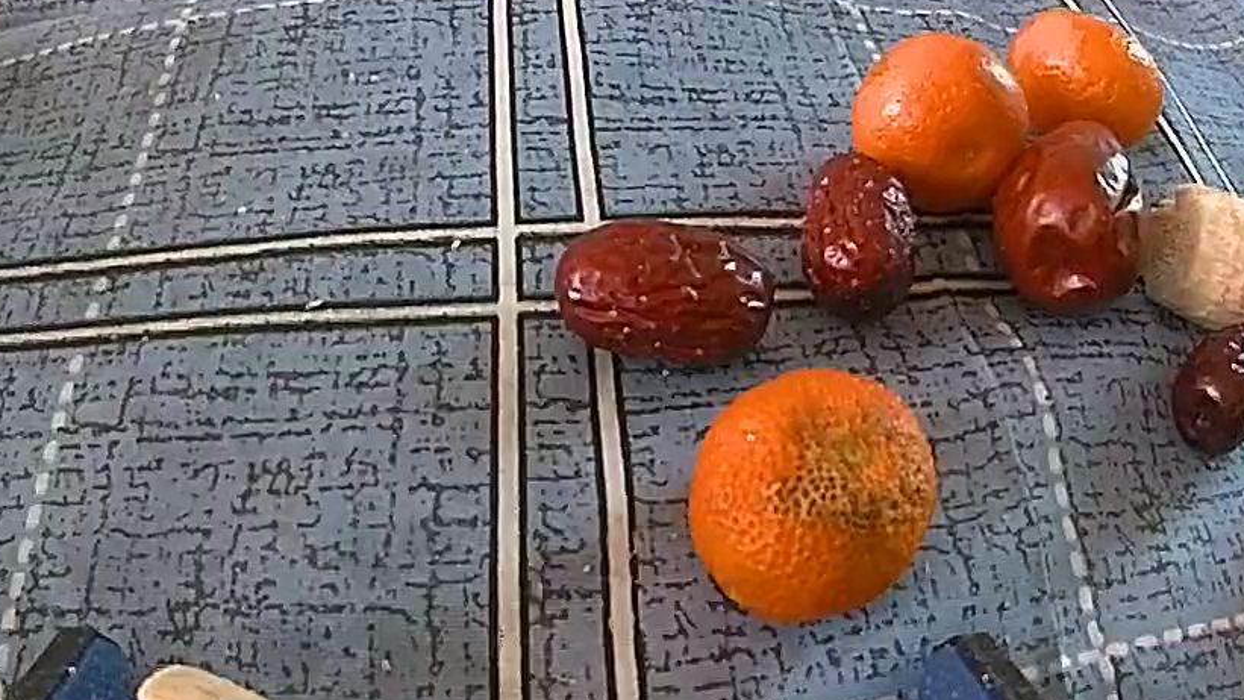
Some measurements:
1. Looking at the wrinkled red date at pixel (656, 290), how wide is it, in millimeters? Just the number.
21
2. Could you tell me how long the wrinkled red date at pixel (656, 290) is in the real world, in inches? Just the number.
1.3
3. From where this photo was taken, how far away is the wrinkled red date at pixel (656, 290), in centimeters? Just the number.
13.4
